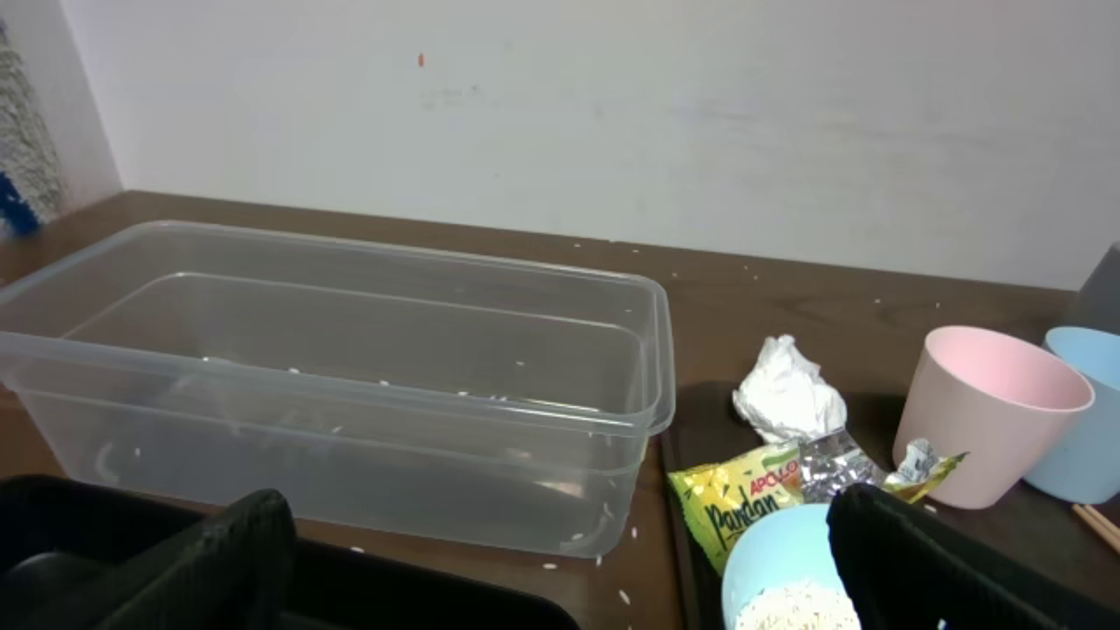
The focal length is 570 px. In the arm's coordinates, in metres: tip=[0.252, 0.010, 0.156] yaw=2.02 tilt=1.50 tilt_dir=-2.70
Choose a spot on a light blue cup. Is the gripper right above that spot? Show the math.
Light blue cup: pixel (1075, 473)
Going straight down, the gripper lands: below the image
Error right in the image: about 0.302 m
Error up in the image: about 0.164 m
Image right, in the arm's axes = (cos(yaw), sin(yaw)) = (cos(2.02), sin(2.02)) = (-0.434, 0.901)
Image up, in the arm's axes = (-sin(yaw), cos(yaw)) = (-0.901, -0.434)
Move = error right * image right + error up * image up = 0.302 * (-0.434, 0.901) + 0.164 * (-0.901, -0.434) = (-0.279, 0.201) m
Goal = tip + move = (0.252, 0.010) + (-0.279, 0.201) = (-0.027, 0.211) m
Distance to move = sqrt((-0.279)^2 + 0.201^2) = 0.344 m
Lined up (within 0.02 m)? 0.344 >= 0.02, so no
